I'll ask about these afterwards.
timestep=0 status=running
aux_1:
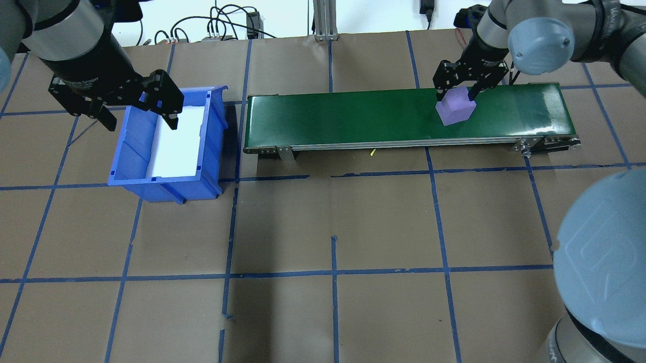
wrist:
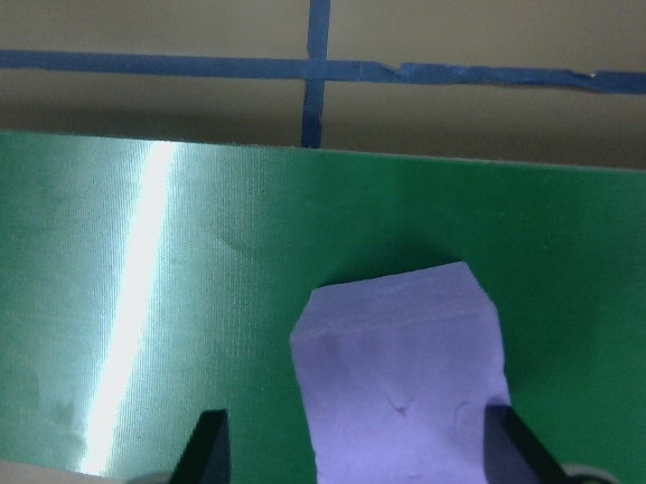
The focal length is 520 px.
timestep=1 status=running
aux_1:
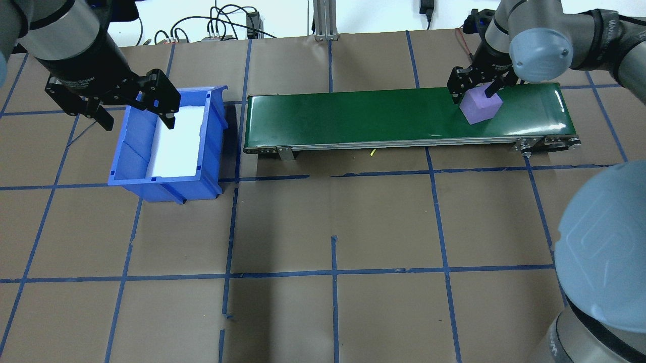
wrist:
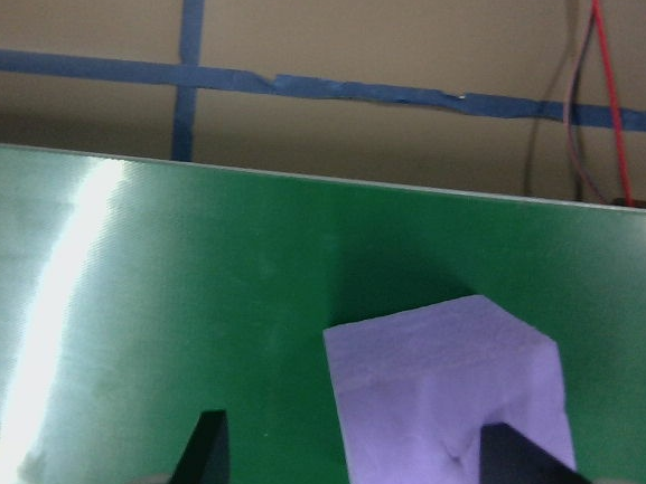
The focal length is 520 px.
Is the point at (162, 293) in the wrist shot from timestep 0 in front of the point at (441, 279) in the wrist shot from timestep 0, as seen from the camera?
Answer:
No.
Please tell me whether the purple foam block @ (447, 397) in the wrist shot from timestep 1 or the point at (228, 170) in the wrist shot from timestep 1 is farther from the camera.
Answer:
point at (228, 170) in the wrist shot from timestep 1
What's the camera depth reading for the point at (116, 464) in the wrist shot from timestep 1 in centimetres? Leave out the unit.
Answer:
19.9
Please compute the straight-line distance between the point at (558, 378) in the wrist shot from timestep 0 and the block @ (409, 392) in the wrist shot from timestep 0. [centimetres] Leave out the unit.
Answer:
7.2
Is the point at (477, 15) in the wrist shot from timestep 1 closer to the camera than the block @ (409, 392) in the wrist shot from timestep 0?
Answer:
No.
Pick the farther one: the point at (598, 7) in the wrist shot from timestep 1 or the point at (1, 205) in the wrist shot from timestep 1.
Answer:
point at (598, 7) in the wrist shot from timestep 1
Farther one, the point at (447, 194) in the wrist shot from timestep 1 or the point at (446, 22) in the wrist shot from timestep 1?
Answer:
point at (446, 22) in the wrist shot from timestep 1
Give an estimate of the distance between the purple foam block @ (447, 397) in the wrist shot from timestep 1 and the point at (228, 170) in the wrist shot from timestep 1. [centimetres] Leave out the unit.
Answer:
10.4
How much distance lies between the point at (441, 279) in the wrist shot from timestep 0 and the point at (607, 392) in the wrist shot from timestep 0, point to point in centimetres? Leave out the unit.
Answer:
7.9
